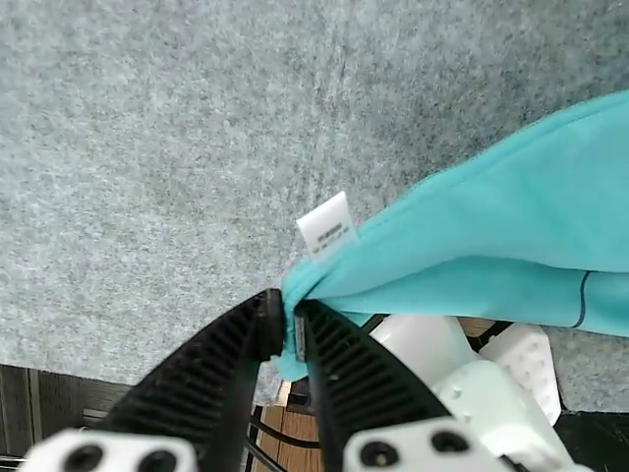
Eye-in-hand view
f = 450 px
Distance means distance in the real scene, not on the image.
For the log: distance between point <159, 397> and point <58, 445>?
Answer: Looks like 2.0 cm.
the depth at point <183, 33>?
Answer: Looks like 18.3 cm.
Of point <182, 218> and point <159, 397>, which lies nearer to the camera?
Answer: That's point <159, 397>.
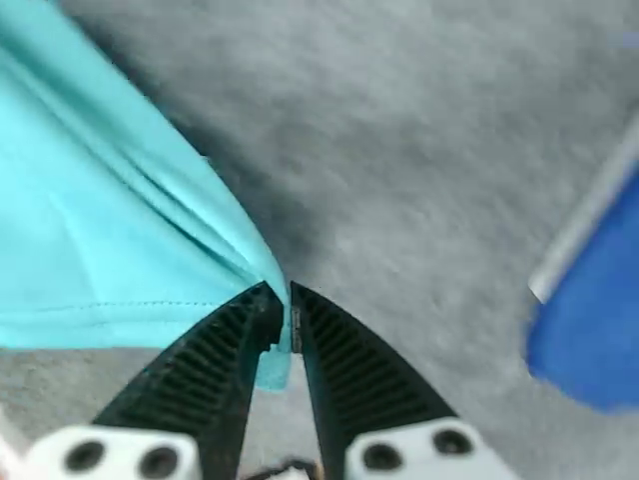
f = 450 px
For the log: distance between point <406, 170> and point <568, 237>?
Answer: Looks like 6.9 cm.
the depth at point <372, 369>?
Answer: Looks like 9.8 cm.
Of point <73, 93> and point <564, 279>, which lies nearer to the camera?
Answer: That's point <73, 93>.
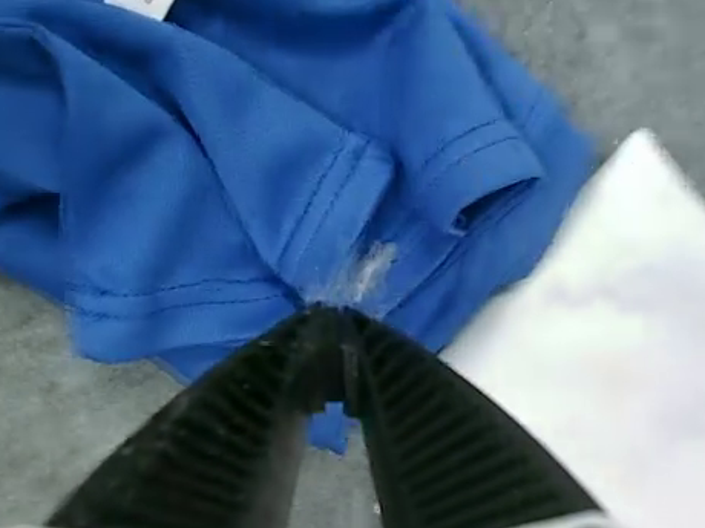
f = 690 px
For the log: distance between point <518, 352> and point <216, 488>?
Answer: Looks like 14.7 cm.
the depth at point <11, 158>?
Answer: Looks like 19.0 cm.
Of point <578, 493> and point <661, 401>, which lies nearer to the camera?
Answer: That's point <578, 493>.
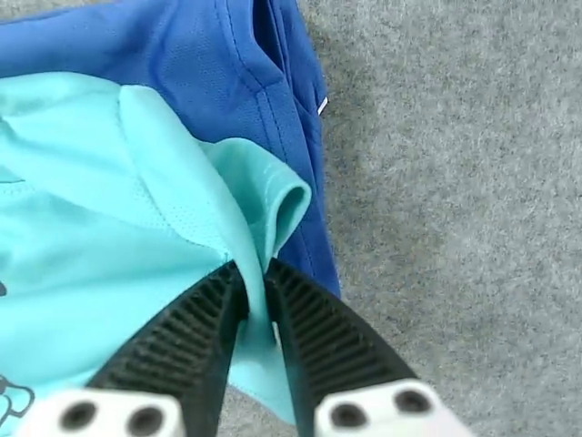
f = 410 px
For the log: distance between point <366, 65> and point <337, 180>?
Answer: Looks like 6.2 cm.
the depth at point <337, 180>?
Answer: Looks like 22.8 cm.
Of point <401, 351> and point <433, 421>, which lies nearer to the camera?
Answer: That's point <433, 421>.
